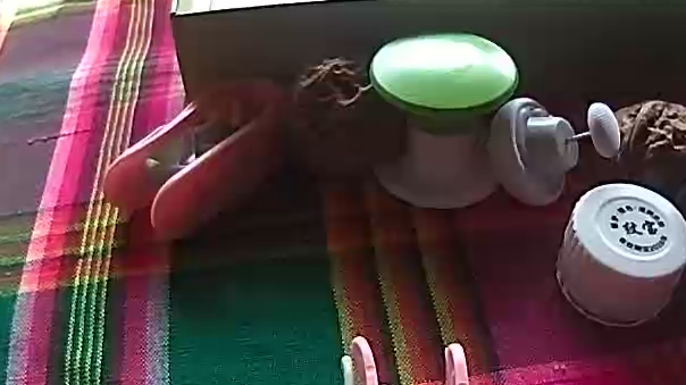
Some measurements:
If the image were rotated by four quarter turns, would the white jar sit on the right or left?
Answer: right
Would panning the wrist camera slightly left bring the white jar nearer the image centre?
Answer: no
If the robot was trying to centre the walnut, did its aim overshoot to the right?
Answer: no
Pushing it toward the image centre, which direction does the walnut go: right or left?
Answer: left
